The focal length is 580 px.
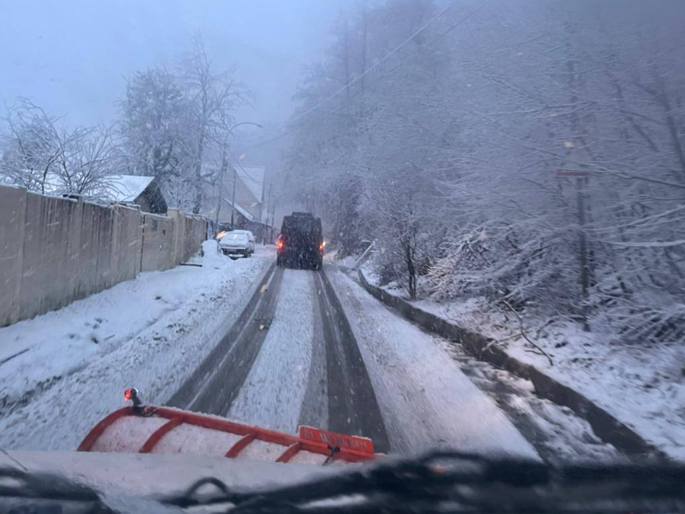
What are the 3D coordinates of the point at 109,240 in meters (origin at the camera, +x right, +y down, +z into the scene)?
(-5.23, -0.38, 12.96)

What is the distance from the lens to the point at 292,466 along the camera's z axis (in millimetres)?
2809

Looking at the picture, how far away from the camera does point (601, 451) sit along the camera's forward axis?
5.12 m

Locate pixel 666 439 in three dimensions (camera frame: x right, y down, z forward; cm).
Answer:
(263, 148, 481)

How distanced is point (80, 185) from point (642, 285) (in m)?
15.0

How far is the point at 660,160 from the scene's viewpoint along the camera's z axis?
24.4 feet

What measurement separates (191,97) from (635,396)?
123 ft

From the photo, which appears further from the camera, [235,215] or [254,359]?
[235,215]

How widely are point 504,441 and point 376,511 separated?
316 centimetres

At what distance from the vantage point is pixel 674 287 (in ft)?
23.6

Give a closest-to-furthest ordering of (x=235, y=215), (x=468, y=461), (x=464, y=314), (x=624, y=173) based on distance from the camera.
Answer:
(x=468, y=461)
(x=624, y=173)
(x=464, y=314)
(x=235, y=215)

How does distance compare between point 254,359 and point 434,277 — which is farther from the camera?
point 434,277

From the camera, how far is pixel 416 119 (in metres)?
14.4

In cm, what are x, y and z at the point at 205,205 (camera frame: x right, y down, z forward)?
(-1033, -391, 4377)

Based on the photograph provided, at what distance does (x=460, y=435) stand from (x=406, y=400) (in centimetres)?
122

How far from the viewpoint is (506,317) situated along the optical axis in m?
10.6

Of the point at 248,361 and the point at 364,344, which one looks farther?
the point at 364,344

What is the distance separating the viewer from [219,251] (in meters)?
31.4

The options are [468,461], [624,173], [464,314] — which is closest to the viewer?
[468,461]

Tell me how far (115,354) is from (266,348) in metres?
2.13

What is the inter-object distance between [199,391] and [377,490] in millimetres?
4248

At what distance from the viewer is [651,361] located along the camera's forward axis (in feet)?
21.9

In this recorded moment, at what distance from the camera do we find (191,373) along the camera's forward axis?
7.16 m
